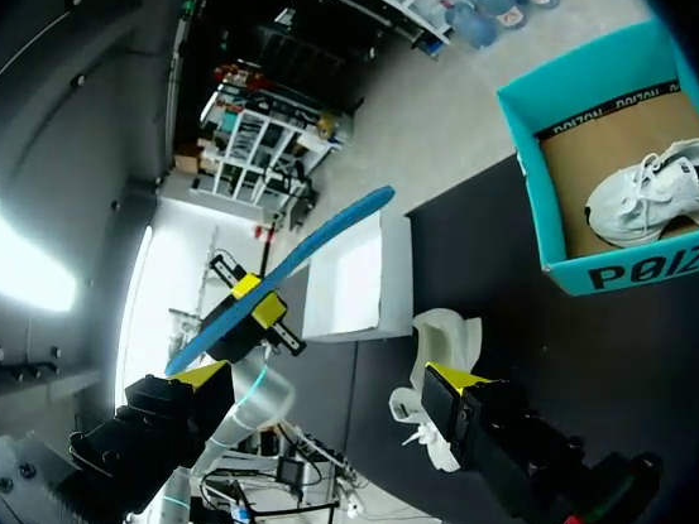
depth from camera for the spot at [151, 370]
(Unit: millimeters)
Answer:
3425 mm.
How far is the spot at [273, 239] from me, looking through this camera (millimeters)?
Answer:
5158 mm.
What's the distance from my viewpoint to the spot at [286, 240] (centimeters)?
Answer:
446 cm.
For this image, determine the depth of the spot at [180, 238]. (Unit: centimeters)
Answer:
428 cm.
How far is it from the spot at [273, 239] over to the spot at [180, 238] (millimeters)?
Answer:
1866 mm.
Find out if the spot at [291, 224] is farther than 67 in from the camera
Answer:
Yes.
